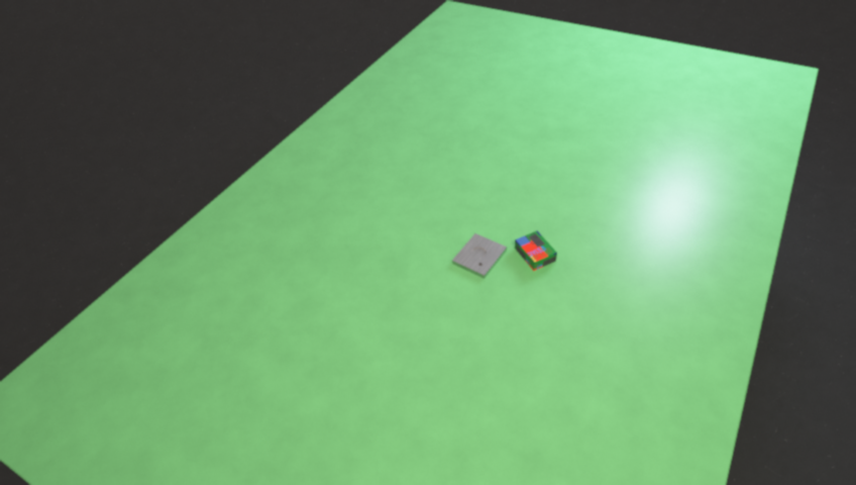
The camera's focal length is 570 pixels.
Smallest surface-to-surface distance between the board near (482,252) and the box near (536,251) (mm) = 16 mm
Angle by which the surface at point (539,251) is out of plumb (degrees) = 90 deg
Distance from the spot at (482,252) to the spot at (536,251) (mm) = 110 mm
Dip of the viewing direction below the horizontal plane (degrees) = 46 deg
